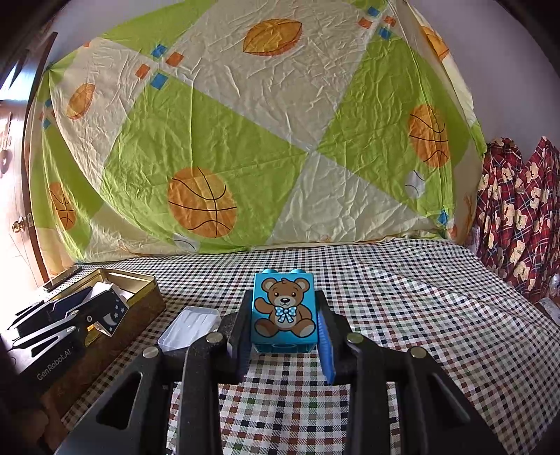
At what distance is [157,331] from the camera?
239 mm

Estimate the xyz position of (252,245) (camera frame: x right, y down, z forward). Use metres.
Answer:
(-0.066, 0.010, 0.475)

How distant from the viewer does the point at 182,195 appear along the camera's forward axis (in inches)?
16.54

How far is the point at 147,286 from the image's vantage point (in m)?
0.262

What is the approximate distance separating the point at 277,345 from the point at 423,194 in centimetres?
50.5

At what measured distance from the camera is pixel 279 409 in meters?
0.143

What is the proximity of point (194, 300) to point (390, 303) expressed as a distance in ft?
0.977

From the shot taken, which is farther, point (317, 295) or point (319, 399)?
point (319, 399)

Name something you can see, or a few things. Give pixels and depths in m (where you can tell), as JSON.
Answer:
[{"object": "clear plastic box", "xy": [189, 327]}, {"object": "tin", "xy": [139, 304], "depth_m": 0.241}, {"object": "blue teddy-bear brick", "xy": [284, 309], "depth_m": 0.100}]

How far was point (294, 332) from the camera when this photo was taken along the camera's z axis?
0.305 ft

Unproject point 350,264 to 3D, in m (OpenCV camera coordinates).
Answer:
(0.127, 0.043, 0.386)

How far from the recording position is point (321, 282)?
0.344 m

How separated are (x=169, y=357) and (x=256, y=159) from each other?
0.399 meters

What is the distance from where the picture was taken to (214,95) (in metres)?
0.356

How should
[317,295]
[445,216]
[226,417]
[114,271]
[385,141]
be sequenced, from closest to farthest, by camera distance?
[317,295] → [226,417] → [114,271] → [385,141] → [445,216]

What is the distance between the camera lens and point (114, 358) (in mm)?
177

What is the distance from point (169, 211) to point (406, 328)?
487 mm

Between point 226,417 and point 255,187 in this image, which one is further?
point 255,187
